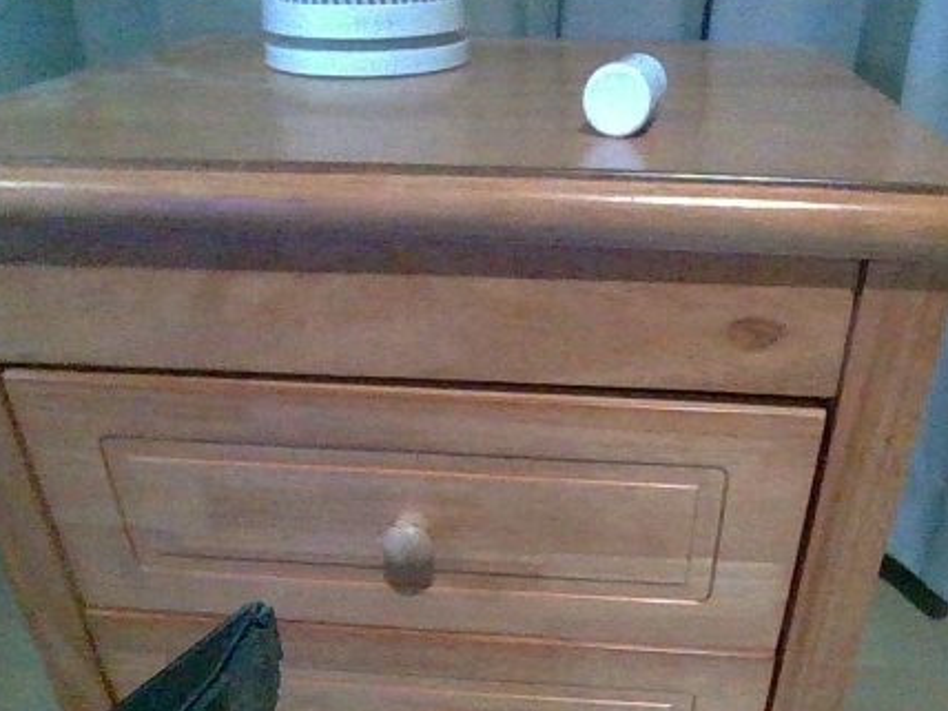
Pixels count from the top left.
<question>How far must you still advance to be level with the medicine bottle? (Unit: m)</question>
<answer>Estimated 0.328 metres.</answer>
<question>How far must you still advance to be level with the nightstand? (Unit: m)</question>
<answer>Estimated 0.258 metres.</answer>
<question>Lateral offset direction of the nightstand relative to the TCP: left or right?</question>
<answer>I'd say left.</answer>
